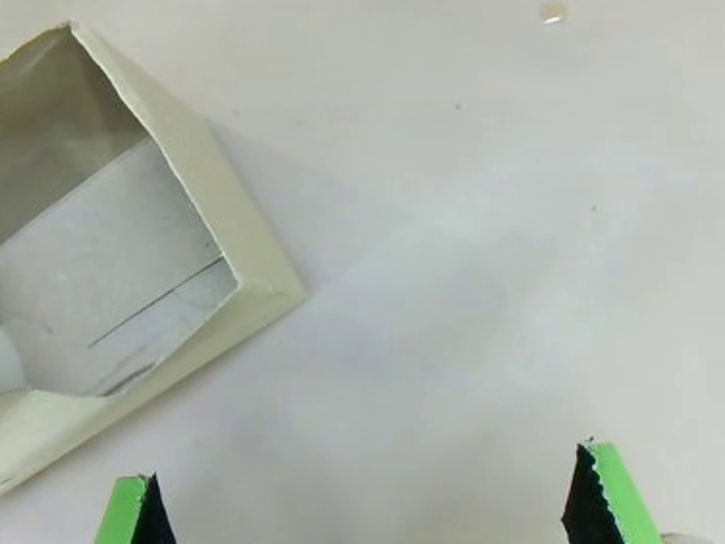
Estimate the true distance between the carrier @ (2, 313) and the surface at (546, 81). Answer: About 22.5 cm apart.
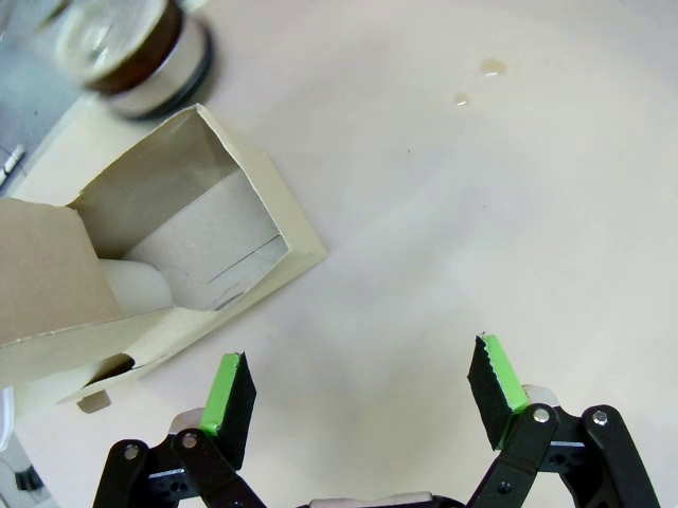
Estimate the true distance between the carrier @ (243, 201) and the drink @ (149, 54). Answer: About 11.7 cm apart.
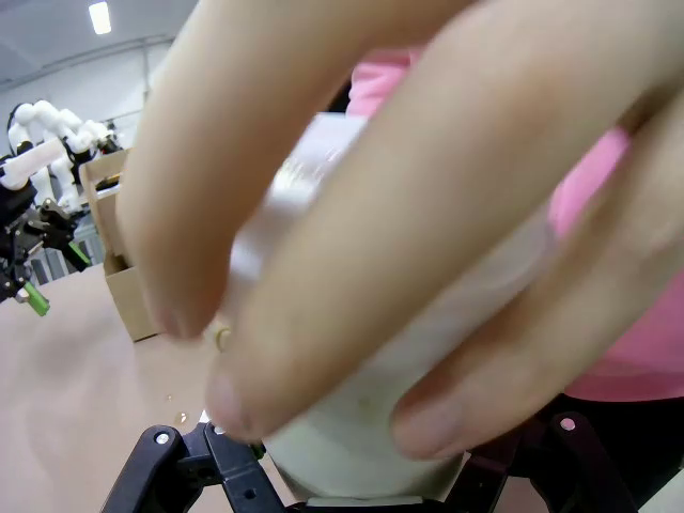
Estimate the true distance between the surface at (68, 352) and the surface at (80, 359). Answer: About 3.7 cm apart.
